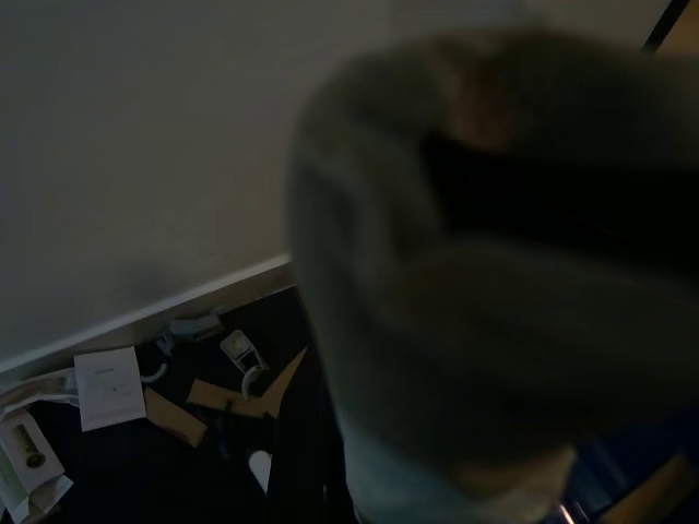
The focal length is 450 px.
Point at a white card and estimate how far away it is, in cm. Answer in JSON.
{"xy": [110, 393], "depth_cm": 68.5}
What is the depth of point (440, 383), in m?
0.08
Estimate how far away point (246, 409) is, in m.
0.69
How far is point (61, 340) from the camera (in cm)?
67.3
